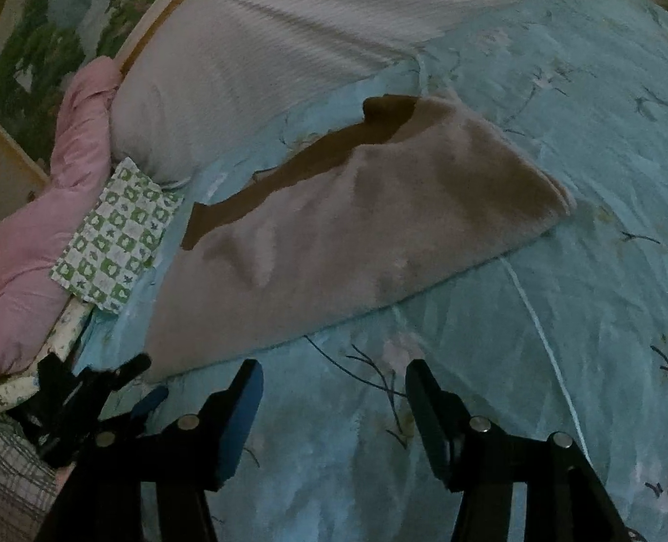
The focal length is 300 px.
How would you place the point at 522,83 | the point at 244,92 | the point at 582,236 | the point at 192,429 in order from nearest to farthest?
the point at 192,429 → the point at 582,236 → the point at 522,83 → the point at 244,92

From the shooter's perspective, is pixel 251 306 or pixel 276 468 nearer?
pixel 276 468

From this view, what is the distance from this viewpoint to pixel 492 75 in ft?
0.95

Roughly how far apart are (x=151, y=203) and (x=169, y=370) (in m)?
0.49

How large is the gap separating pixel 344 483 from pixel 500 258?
0.572 feet

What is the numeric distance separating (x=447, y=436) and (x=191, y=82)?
2.271 ft

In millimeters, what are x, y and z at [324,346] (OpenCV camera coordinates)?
(-7, 56, 220)

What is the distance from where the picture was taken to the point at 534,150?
203mm

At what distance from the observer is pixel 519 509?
8.2 centimetres

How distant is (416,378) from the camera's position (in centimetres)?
10.1

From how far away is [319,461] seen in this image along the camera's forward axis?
17.1 cm

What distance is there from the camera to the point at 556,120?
0.20 metres

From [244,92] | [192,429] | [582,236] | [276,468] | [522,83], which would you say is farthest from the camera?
[244,92]

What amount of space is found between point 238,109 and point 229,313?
0.47 m

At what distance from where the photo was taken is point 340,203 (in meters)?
0.27

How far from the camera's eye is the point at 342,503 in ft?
0.47

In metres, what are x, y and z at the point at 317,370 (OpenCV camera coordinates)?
(-0.012, 0.073, 0.213)

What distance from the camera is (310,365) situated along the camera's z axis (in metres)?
0.22

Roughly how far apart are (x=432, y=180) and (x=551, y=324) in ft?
0.46

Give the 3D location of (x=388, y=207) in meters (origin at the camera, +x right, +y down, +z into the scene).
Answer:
(0.043, -0.051, 0.236)

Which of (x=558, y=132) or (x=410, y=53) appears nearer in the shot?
(x=558, y=132)

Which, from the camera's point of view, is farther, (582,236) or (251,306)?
(251,306)

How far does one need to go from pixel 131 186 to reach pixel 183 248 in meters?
0.34
